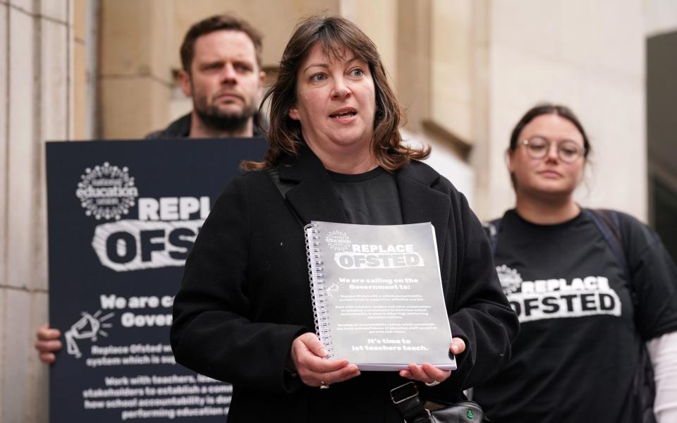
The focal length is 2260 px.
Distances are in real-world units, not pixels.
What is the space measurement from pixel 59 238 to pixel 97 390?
0.64 metres

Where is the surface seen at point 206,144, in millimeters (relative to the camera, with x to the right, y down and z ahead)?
(-544, -277, 9290)

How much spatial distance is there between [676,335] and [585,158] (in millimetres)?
1331

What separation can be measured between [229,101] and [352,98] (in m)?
4.41

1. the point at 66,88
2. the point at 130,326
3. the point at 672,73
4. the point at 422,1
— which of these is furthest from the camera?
the point at 672,73

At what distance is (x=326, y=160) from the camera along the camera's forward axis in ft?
21.4

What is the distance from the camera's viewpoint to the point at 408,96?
71.7 ft

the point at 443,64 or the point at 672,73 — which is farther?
the point at 672,73

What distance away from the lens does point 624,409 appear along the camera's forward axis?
915 centimetres

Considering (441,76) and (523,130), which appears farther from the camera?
(441,76)

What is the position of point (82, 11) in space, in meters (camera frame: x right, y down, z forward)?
(-1.37, -1.07, 12.13)

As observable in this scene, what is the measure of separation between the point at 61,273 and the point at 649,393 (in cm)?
244

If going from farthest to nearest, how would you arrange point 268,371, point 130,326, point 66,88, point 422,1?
point 422,1
point 66,88
point 130,326
point 268,371

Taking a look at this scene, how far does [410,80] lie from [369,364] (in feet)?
53.7

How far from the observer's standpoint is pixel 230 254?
617 cm

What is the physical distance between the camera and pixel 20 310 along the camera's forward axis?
1003 centimetres

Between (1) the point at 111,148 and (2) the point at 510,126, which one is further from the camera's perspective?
(2) the point at 510,126

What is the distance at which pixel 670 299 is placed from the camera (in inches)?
364

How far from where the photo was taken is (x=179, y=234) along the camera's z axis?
918cm

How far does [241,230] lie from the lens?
20.4 feet

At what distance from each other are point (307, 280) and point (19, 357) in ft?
13.7

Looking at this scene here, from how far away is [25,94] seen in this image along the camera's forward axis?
1035 centimetres

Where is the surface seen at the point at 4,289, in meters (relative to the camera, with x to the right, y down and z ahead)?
(-1.45, 0.34, 9.80)
